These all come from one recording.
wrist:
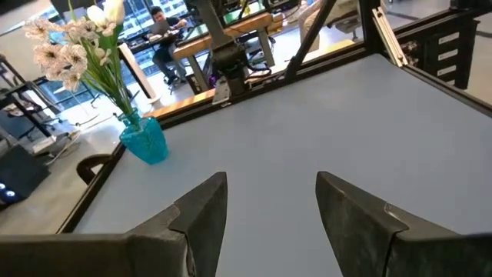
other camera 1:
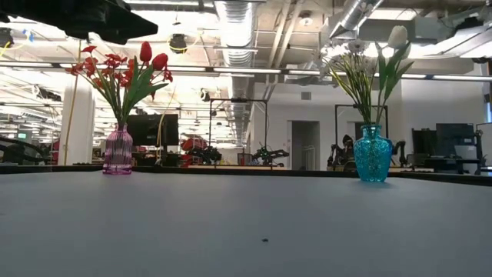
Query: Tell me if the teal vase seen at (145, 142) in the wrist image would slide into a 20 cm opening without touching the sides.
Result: Yes
